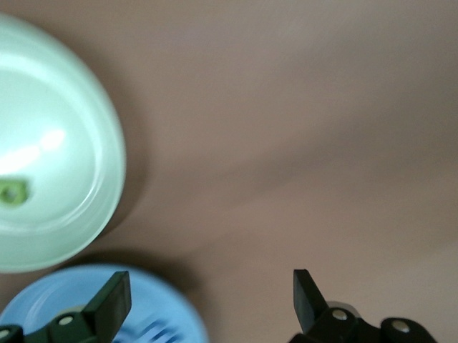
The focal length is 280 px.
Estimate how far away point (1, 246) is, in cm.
22.6
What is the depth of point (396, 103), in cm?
24.2
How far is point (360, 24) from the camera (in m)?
0.224
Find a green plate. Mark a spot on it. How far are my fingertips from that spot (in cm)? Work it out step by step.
Where the fingertips would meet: pixel (212, 273), depth ≈ 16.4 cm
Green plate: pixel (62, 151), depth ≈ 22.1 cm
Forward = object depth - fingertip depth = 22.1 - 16.4 = 5.7 cm
Right of the fingertips ≈ -12.4 cm
Down from the fingertips ≈ -7.6 cm
Distance = √(forward² + right² + down²) = √(5.7² + (-12.4)² + (-7.6)²) = 15.6 cm
